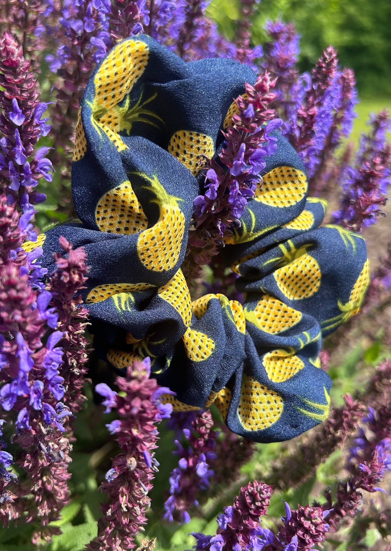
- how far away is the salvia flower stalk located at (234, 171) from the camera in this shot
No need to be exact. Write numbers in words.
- one hundred sixty-nine millimetres
